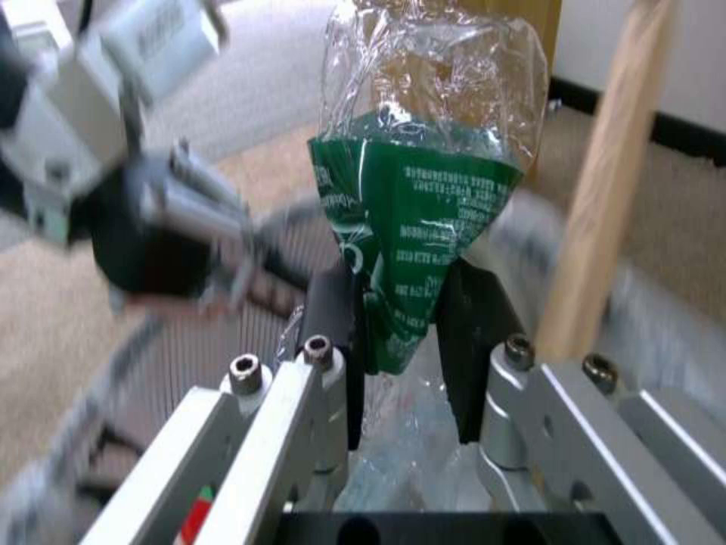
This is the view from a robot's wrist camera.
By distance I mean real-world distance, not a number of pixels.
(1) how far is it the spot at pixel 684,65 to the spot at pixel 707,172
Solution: 19.8 cm
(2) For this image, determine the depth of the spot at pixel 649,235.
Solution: 59.8 cm
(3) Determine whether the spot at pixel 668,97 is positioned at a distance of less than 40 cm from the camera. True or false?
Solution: false
